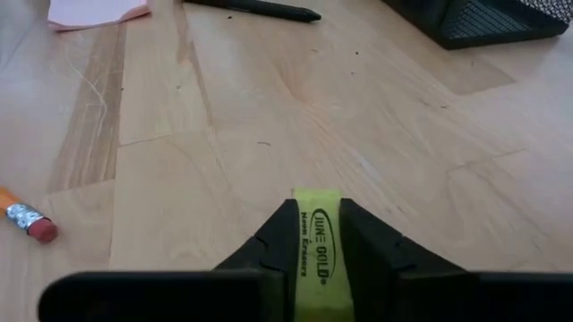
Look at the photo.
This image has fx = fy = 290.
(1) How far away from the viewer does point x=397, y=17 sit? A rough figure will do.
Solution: 0.20 meters.
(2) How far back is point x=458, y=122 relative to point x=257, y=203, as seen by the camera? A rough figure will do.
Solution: 0.03 meters.
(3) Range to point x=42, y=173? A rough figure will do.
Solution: 0.11 meters.
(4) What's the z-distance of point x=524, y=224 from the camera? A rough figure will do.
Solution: 0.10 meters.
